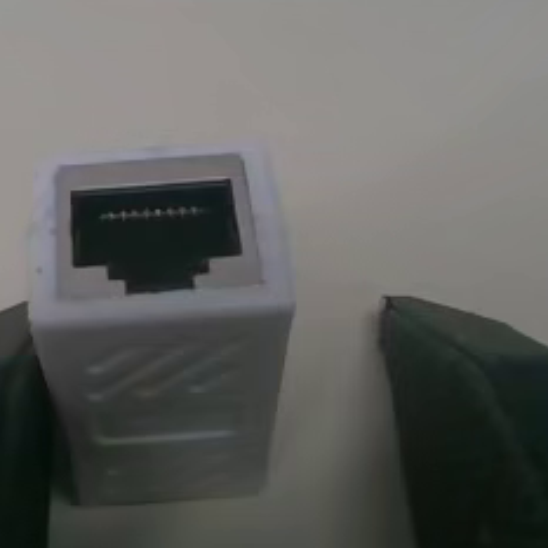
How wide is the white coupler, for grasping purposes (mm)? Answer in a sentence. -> To grasp the white coupler, the gripper must open about 21 mm.
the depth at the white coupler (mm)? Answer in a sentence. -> The z-distance from the camera to the white coupler is 74 mm.
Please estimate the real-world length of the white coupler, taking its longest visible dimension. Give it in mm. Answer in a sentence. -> End to end, the white coupler spans about 34 mm.
